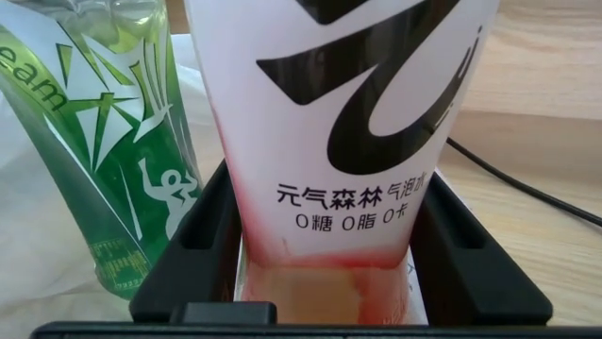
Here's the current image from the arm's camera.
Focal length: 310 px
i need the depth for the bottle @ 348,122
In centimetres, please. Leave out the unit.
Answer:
5.9
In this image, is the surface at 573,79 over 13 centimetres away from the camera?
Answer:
Yep
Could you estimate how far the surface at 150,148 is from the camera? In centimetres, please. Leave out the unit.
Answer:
12.6
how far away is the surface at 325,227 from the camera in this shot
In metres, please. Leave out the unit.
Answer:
0.075
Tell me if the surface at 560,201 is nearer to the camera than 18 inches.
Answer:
Yep
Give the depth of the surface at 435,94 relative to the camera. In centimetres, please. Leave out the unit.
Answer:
6.1
